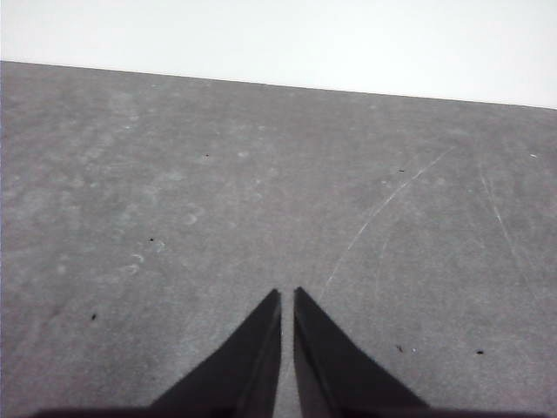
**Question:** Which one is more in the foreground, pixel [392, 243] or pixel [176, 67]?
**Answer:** pixel [392, 243]

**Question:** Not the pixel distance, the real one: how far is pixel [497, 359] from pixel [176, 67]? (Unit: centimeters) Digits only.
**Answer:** 63.2

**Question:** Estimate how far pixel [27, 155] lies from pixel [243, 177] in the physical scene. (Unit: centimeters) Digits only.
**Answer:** 22.7

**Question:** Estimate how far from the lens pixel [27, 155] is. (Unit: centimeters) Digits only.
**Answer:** 41.4

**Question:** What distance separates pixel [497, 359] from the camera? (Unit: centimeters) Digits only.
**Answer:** 25.2

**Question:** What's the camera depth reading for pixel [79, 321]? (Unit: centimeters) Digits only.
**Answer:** 24.8

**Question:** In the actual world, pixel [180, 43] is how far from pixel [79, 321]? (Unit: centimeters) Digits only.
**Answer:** 53.4

